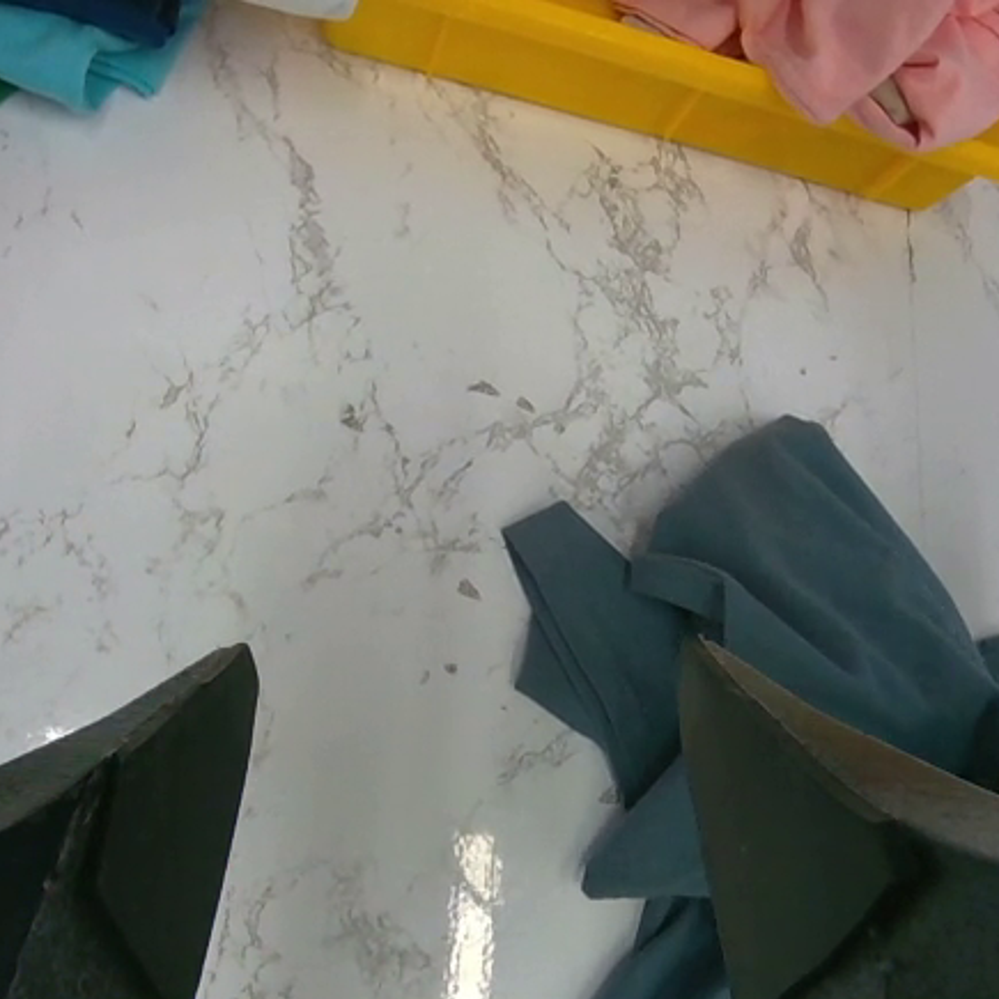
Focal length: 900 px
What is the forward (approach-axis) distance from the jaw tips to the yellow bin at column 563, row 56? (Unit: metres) 0.351 m.
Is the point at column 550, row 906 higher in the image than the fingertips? No.
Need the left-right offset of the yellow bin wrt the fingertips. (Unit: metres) Right by 0.044 m.
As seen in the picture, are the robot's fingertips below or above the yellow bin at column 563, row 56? Below.
